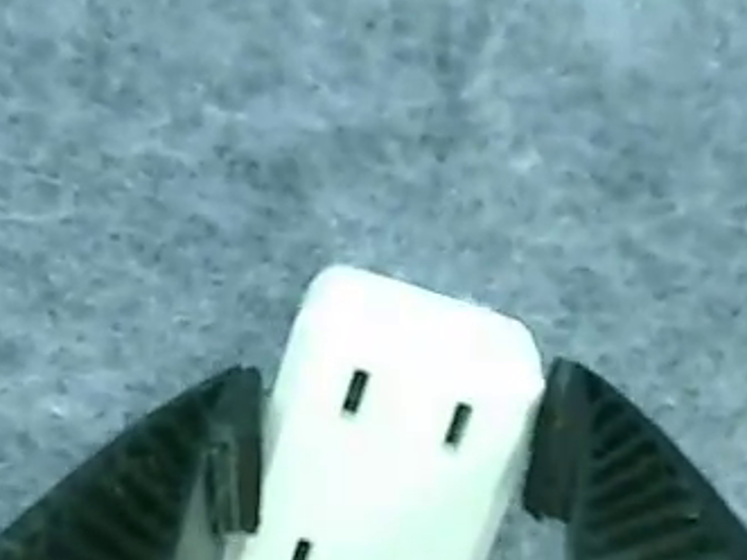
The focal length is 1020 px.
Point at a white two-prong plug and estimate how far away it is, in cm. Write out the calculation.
Location: (409, 387)
Edges: (265, 474), (491, 544)
Apparent size = sqrt((491 - 265)^2 + (544 - 474)^2) = 237 px
Actual size ≈ 2.6 cm
Distance from the camera = focal length * actual size / apparent size = 1020 * 2.6 / 237 = 11.2 cm
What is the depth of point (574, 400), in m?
0.11
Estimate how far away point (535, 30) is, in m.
0.12
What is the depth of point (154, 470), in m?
0.11
